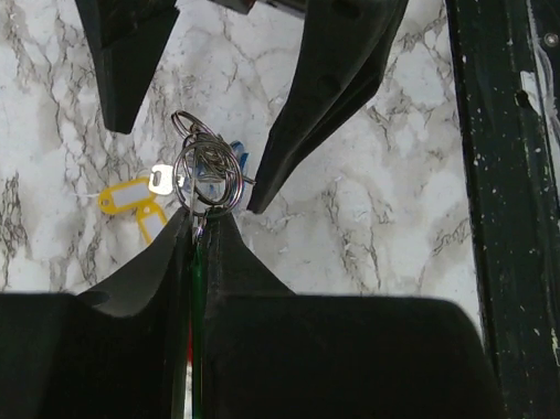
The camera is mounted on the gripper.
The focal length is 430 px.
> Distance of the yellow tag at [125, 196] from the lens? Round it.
35 cm
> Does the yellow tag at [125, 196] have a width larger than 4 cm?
no
